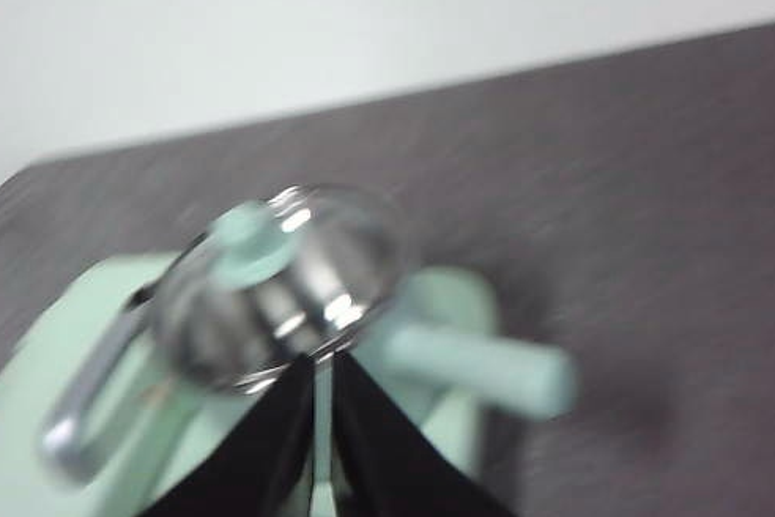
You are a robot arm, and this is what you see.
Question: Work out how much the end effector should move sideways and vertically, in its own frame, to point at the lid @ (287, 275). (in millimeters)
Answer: 18 left and 99 down

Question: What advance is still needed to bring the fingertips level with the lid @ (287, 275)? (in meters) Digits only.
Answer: 0.234

